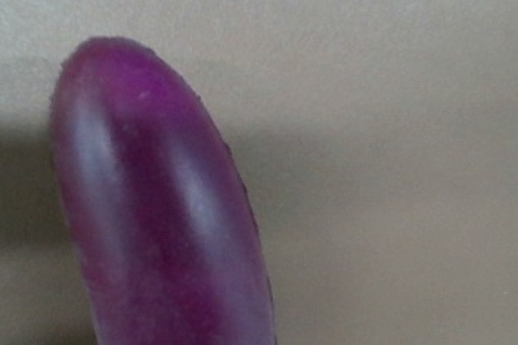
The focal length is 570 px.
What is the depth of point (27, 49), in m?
0.128
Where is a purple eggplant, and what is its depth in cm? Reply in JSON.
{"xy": [157, 210], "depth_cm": 10.7}
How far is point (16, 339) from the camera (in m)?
0.145
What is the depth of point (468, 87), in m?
0.174
